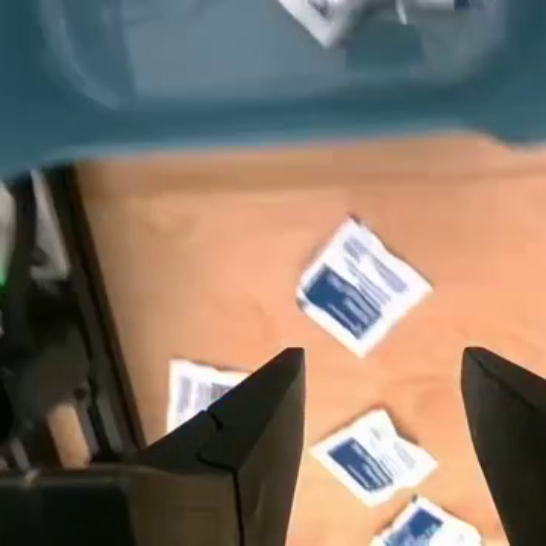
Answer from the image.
distance from camera to the teal bin located at 257,69: 18.8 centimetres
wrist frame vert delta from the tool axis to the teal bin located at 257,69: 6.7 centimetres up
TCP lateral offset to the teal bin located at 257,69: 4.1 centimetres to the left
